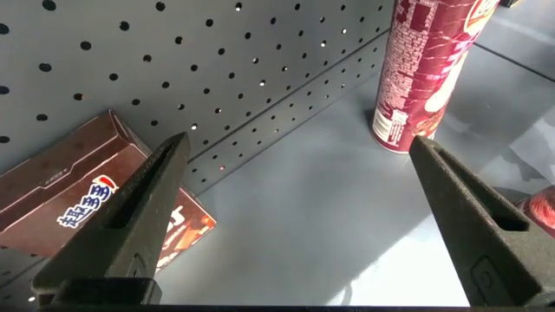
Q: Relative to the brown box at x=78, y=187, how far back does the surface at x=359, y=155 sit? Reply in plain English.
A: Estimated 5.4 inches.
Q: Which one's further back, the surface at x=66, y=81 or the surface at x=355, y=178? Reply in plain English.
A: The surface at x=355, y=178 is deeper.
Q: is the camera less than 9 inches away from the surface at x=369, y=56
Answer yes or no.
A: no
